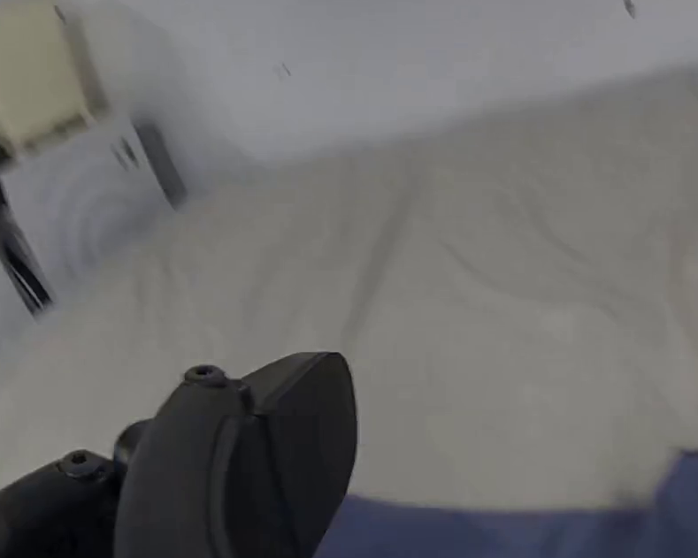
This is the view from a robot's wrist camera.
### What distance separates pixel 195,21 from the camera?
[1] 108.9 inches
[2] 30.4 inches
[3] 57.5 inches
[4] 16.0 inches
[3]

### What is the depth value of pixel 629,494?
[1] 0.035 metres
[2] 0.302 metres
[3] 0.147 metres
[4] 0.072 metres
[2]

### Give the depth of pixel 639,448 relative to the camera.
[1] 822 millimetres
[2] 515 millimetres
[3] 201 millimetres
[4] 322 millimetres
[4]

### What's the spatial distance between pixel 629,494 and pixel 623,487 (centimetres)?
0.8 centimetres.

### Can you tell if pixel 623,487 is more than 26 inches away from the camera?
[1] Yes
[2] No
[2]

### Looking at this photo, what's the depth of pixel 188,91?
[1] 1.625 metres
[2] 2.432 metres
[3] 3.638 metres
[1]

